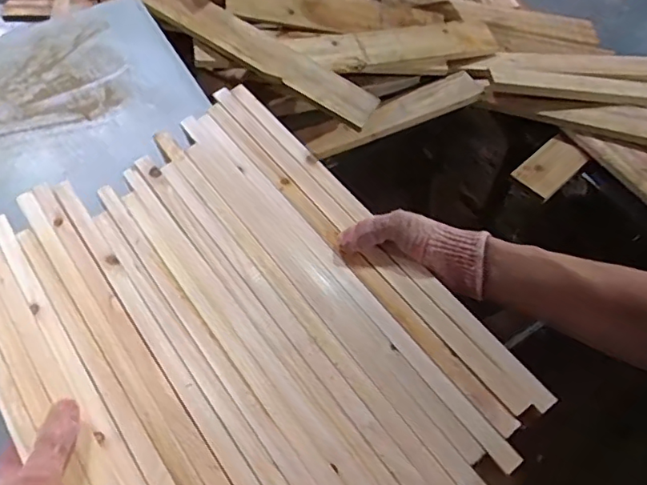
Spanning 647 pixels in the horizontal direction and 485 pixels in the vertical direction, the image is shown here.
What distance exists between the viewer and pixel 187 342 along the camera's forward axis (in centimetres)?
50.0

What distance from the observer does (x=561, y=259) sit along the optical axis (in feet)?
1.60

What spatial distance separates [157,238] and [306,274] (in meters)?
0.17

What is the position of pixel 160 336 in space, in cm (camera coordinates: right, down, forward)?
(-15.5, 8.9, 50.4)

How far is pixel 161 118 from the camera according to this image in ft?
2.49

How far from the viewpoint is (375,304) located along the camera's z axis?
20.19 inches

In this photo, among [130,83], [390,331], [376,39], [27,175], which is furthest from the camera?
[376,39]

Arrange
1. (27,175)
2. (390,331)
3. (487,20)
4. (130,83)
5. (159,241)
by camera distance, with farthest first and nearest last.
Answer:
(487,20), (130,83), (27,175), (159,241), (390,331)

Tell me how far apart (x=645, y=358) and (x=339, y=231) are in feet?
0.97

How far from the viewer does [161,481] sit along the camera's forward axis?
1.428ft

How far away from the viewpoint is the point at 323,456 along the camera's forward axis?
450 mm

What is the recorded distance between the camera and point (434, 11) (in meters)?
1.16

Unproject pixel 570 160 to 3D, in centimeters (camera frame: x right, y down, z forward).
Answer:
(46.0, -15.3, 100.7)

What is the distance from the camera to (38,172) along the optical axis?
70.3cm

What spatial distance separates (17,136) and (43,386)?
0.42 metres

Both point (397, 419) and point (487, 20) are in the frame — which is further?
point (487, 20)

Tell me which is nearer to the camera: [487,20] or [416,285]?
[416,285]

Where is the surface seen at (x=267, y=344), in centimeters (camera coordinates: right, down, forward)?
(-5.3, 9.6, 50.0)

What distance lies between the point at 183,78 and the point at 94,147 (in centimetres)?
17.5

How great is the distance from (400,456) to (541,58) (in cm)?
95.2

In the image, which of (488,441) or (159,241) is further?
(159,241)

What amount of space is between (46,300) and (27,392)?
96 mm

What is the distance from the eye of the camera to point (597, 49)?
112.7 cm
